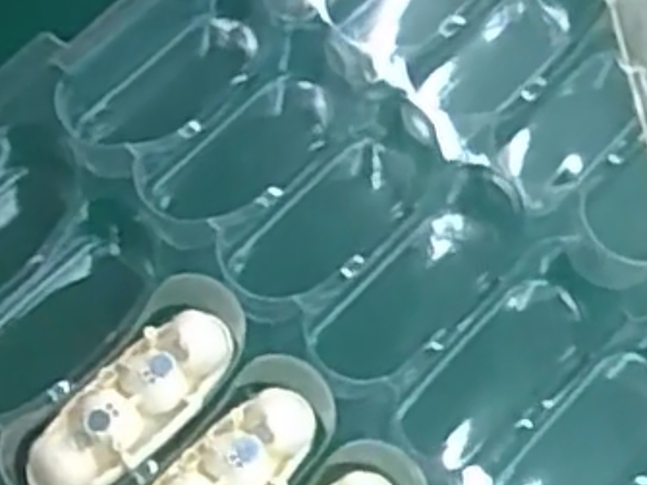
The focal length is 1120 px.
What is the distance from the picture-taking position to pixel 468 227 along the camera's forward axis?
336mm

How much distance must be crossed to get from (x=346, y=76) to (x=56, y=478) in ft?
0.483

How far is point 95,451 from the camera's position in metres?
0.281

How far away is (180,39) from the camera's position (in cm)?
34.6

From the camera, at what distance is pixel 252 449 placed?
0.281 metres

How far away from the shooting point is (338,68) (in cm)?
34.2

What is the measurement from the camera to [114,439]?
0.282 meters

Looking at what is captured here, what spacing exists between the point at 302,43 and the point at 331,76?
13mm

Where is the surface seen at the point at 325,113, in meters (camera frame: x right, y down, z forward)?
(0.000, -0.040, 0.348)

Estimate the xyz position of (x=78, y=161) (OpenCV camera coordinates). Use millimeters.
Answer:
(-70, -23, 316)

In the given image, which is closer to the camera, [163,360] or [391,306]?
[163,360]

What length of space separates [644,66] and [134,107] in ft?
0.508

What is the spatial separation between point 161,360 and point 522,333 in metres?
0.108

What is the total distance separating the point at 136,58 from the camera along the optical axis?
0.337m

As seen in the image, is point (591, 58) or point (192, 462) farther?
point (591, 58)

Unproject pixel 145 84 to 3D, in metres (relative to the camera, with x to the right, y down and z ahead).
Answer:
(-0.054, -0.048, 0.343)

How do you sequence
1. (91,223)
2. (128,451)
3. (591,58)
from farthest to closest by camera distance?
1. (591,58)
2. (91,223)
3. (128,451)

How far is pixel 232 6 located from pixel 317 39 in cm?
2.8

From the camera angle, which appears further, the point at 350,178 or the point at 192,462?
the point at 350,178

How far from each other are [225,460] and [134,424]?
0.026 m

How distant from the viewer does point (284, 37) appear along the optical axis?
33.9cm

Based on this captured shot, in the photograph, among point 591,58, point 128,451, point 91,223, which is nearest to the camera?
point 128,451

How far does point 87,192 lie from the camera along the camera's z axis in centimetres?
32.1
